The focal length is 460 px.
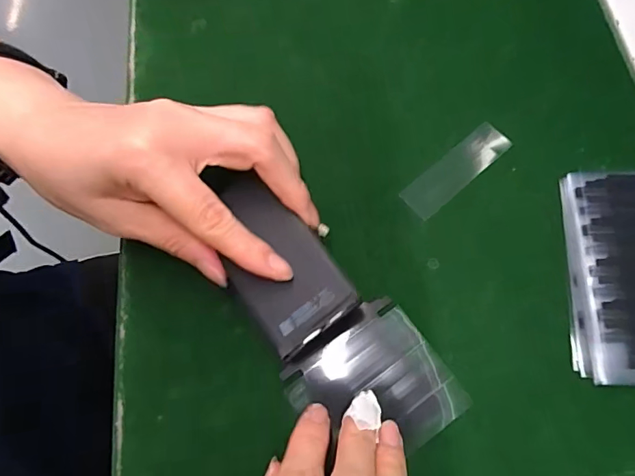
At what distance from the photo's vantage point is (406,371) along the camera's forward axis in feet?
0.707

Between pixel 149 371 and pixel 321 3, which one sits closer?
pixel 149 371

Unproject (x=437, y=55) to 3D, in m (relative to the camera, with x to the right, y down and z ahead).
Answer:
(0.075, -0.113, 0.282)

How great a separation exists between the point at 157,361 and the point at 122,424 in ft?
0.104

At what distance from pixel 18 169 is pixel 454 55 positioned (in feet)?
0.795

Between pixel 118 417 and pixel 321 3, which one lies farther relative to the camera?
pixel 321 3

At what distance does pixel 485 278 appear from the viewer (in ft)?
0.759

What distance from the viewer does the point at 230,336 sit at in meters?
0.229

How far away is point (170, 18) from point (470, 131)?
207mm

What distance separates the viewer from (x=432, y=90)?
0.274 meters

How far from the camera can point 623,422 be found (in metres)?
0.197

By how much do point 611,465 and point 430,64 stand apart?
231 mm

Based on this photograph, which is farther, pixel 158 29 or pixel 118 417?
pixel 158 29

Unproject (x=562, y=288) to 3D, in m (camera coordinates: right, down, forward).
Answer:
(0.123, 0.026, 0.223)

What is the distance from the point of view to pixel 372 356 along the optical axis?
0.219 metres

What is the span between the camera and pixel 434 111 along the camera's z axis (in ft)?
0.879

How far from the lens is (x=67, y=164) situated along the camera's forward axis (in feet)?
0.677

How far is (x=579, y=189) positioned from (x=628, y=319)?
6.8cm

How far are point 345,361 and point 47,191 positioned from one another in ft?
0.520

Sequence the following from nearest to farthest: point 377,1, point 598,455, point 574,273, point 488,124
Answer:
point 598,455 < point 574,273 < point 488,124 < point 377,1

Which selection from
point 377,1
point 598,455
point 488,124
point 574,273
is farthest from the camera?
point 377,1

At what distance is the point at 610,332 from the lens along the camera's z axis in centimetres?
20.2

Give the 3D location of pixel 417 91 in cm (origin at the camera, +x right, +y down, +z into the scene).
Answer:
(6.0, -8.8, 27.4)
